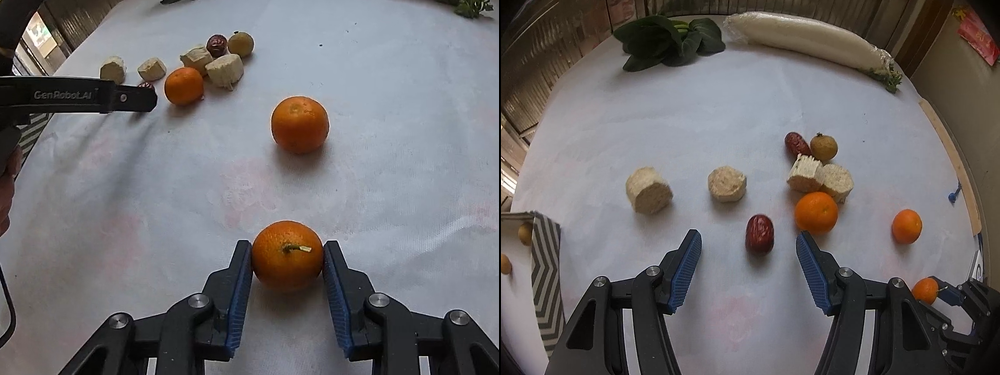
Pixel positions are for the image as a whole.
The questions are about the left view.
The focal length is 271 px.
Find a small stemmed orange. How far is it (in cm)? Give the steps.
Location: (288, 254)
Edge pixels: (251, 256), (322, 256)
Span in the image = 322 - 251 = 71 px
Real span ≈ 3.0 cm
Depth = focal length × real span / span in the image = 271 × 3.0 / 71 = 11.5 cm
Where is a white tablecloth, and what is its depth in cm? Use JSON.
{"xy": [412, 88], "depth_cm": 17.7}
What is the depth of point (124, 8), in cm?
41.4
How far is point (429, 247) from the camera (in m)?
0.12
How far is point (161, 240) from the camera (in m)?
0.15
